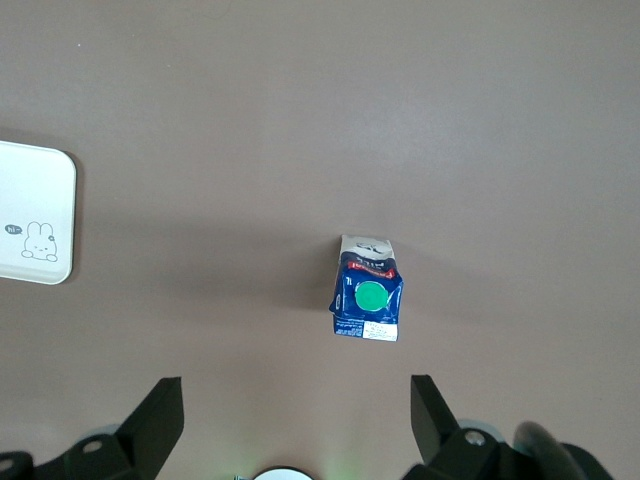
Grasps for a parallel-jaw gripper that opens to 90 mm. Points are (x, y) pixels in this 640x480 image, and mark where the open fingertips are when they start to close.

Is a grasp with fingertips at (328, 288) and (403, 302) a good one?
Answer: Yes

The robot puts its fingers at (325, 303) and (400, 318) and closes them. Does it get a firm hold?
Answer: Yes

